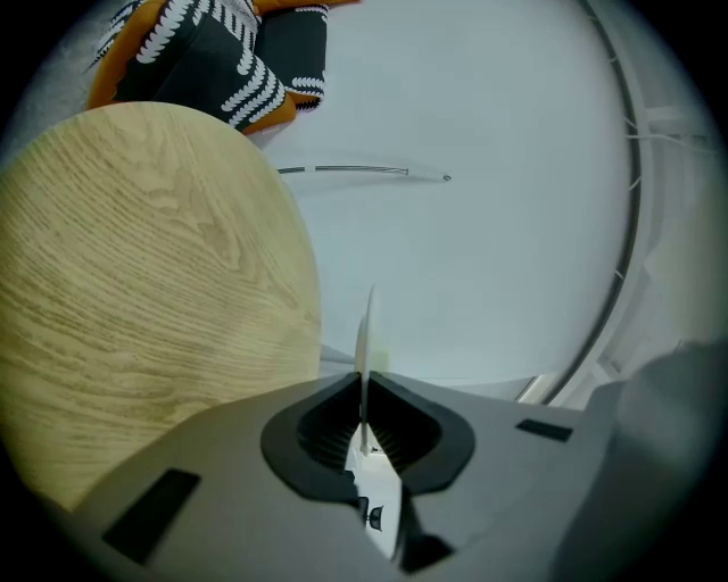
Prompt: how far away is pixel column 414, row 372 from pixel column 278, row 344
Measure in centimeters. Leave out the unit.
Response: 98.4

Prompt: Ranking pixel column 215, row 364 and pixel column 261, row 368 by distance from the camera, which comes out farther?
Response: pixel column 261, row 368

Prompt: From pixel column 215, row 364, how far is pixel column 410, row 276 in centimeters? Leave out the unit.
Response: 71.9

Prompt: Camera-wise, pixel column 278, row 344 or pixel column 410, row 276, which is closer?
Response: pixel column 278, row 344

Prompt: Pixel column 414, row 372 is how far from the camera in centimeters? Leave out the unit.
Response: 101.1

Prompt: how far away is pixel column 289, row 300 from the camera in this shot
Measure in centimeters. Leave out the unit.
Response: 30.7

